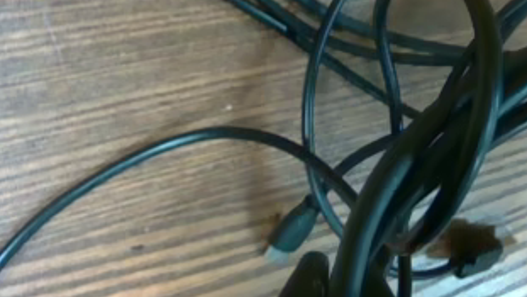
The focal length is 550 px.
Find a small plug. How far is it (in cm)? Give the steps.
Location: (292, 231)
Edges: (268, 259), (314, 204)
Size in pixels = √((314 − 268)² + (259 − 204)²) = 72 px
True size ≈ 2.3 cm
Depth = focal length × true size ÷ size in pixels = 550 × 2.3 ÷ 72 = 17.6 cm
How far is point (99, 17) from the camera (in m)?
0.145
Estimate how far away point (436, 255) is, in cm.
21.0
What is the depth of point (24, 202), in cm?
14.4
